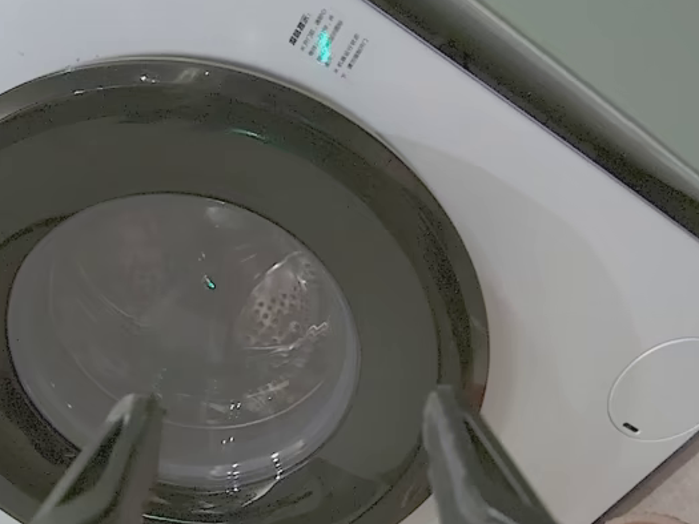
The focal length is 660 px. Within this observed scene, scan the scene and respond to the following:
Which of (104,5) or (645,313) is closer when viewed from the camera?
(104,5)

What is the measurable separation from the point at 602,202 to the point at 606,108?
2.82 inches

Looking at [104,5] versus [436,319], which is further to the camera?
[436,319]

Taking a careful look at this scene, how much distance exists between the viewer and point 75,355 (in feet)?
1.865

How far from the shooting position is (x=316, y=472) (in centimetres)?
58.7

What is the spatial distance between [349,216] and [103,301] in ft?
0.782

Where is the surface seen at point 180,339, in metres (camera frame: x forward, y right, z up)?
(0.576, -0.153, -0.072)

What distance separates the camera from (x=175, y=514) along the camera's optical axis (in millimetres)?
605

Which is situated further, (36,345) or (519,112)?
(36,345)

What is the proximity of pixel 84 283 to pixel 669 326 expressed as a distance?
50.4cm

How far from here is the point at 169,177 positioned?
0.461 metres

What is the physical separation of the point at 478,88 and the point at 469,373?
0.216 m

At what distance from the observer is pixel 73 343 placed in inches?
22.17

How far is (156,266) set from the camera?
0.539 metres

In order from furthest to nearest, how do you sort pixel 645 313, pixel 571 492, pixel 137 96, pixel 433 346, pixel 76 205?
1. pixel 571 492
2. pixel 645 313
3. pixel 433 346
4. pixel 76 205
5. pixel 137 96

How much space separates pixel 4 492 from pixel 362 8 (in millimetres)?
514

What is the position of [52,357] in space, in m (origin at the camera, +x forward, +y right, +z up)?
(0.567, -0.271, -0.088)

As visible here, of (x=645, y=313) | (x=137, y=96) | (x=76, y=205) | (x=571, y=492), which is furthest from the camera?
(x=571, y=492)

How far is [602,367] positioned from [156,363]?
0.402 meters

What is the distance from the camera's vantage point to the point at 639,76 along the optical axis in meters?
0.493

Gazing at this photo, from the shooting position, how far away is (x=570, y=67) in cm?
48.4

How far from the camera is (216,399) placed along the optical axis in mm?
605

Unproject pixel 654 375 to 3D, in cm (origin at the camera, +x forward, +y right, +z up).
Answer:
(60.5, 27.3, -10.4)
